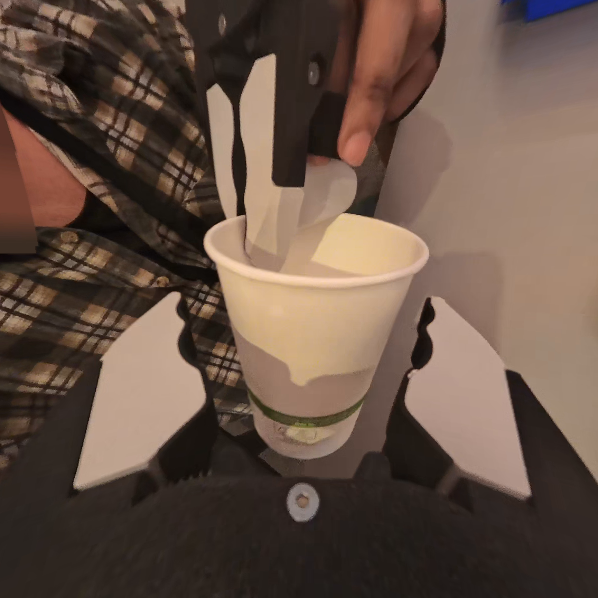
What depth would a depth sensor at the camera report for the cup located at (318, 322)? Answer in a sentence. The distance between the lens and the cup located at (318, 322) is 9.0 cm.
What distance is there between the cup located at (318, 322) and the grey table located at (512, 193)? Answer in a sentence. The cup located at (318, 322) and the grey table located at (512, 193) sit about 24.2 cm from each other.
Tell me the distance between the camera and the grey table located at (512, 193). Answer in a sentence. The depth of the grey table located at (512, 193) is 23.1 cm.
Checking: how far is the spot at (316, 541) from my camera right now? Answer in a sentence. In this image, the depth of the spot at (316, 541) is roughly 4.3 cm.
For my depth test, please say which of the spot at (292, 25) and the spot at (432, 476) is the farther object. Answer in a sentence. Between the spot at (292, 25) and the spot at (432, 476), the greater distance from the camera belongs to the spot at (292, 25).
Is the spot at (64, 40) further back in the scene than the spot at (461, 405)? Yes
